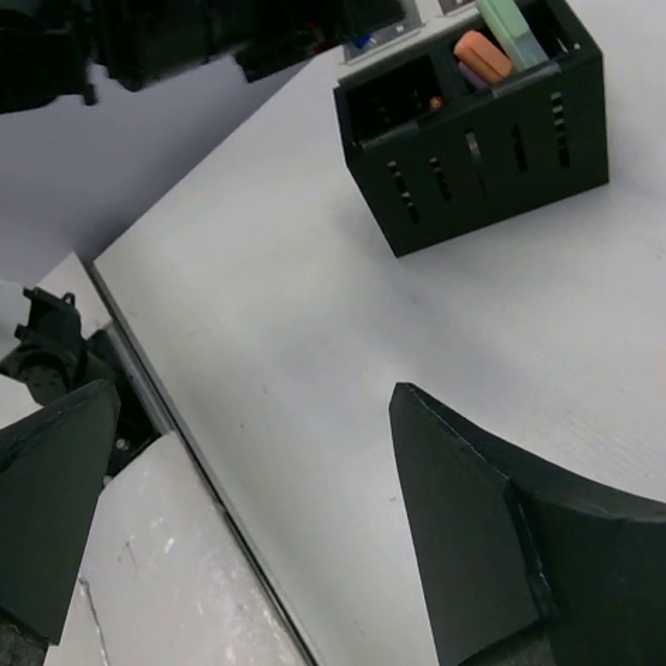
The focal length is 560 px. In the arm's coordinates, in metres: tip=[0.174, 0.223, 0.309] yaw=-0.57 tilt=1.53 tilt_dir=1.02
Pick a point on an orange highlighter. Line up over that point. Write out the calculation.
Orange highlighter: at (475, 50)
Going straight down, the gripper lands at: (483, 598)
Error right in the picture ≈ 0.102 m
Error up in the picture ≈ 0.356 m
Picture right, in the arm's axes = (cos(yaw), sin(yaw)) = (cos(-0.57), sin(-0.57)) = (0.842, -0.540)
Picture up, in the arm's axes = (-sin(yaw), cos(yaw)) = (0.540, 0.842)
Move = error right × picture right + error up × picture up = 0.102 × (0.842, -0.540) + 0.356 × (0.540, 0.842) = (0.278, 0.245) m
Target = tip + move = (0.174, 0.223) + (0.278, 0.245) = (0.452, 0.468) m
Length of the move = √(0.278² + 0.245²) = 0.371 m
Lined up before the move (within 0.02 m)? 0.371 ≥ 0.02, so no
